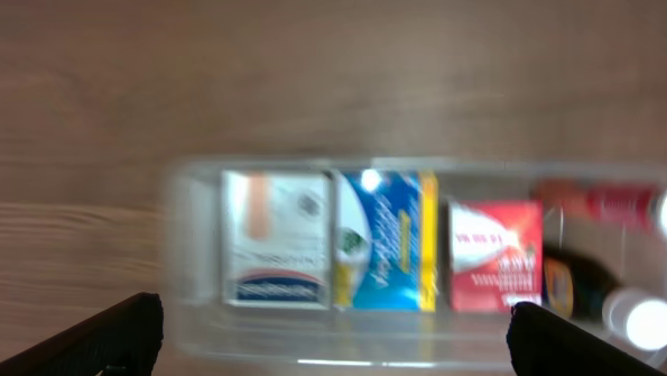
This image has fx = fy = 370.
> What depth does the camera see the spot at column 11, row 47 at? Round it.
approximately 13 in
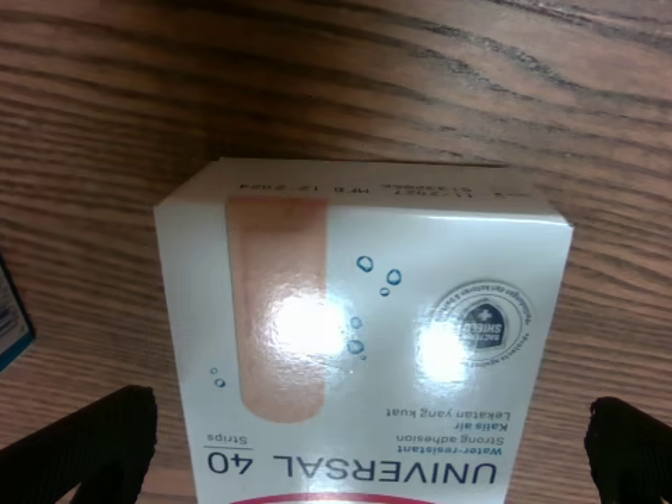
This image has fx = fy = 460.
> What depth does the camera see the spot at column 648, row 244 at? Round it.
approximately 5 in
